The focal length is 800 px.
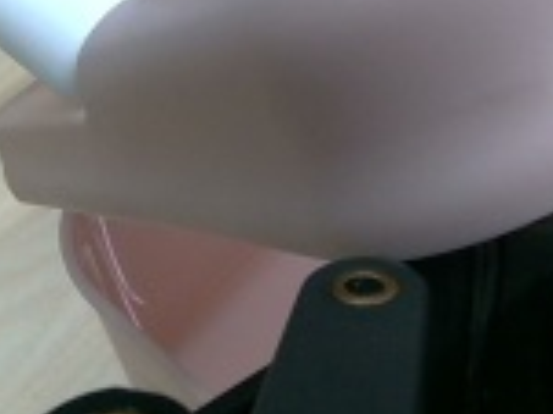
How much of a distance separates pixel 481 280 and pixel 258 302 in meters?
0.234

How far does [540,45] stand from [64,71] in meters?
0.072

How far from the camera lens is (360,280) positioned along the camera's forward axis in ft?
0.254

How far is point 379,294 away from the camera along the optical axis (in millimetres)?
75

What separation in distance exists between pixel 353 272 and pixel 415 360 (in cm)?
1.5

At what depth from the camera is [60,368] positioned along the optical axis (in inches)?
12.00

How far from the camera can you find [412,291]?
7.4 centimetres

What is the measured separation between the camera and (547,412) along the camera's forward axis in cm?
8.1

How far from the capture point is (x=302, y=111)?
0.082 m

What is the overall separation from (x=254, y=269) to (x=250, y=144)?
0.763ft

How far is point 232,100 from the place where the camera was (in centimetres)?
8.9

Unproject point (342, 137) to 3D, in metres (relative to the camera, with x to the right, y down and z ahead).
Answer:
(0.007, -0.007, 0.081)

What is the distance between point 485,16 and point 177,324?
0.247 m

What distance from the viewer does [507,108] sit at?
3.00 inches

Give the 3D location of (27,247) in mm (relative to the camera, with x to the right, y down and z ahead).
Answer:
(-95, 15, 326)

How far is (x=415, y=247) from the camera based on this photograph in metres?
0.084

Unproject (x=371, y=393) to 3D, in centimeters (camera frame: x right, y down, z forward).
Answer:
(0.7, 1.4, 6.2)

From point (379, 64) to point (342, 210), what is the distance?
1.7 cm
